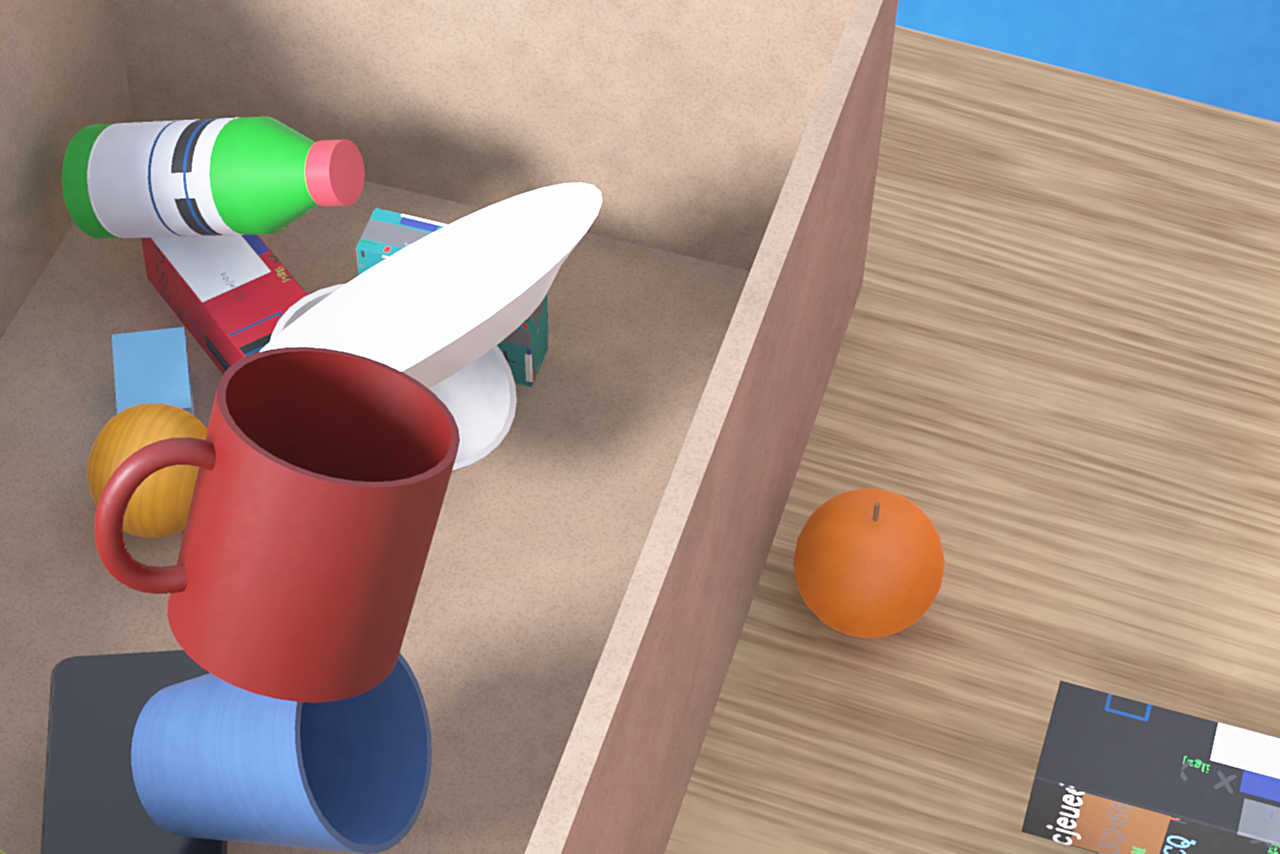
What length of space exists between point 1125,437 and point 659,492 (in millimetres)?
227

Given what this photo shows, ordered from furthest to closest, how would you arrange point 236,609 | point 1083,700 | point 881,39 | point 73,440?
point 73,440 → point 881,39 → point 1083,700 → point 236,609

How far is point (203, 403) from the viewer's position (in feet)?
4.285

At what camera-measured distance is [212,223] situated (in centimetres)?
127.1

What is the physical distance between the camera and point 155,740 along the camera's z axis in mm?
1050

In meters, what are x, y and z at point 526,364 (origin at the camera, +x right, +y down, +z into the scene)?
(-0.054, -0.030, 1.305)

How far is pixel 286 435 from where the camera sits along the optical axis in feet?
3.366

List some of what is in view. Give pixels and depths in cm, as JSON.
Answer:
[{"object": "cup", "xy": [256, 775], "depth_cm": 101.4}, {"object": "bottle", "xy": [203, 177], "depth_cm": 125.8}]

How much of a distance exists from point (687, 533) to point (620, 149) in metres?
0.384

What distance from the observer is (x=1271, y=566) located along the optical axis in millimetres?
1262

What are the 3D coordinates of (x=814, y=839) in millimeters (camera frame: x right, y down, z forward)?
(74, 174, 1159)

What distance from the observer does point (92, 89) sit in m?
1.366

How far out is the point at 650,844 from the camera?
1.102 metres

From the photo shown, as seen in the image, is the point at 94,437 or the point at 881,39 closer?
the point at 881,39

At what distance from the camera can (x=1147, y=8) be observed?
8.926ft

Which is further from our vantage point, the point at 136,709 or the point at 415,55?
the point at 415,55

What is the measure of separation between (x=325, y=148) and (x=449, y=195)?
157 mm

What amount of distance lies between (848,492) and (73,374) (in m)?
0.382
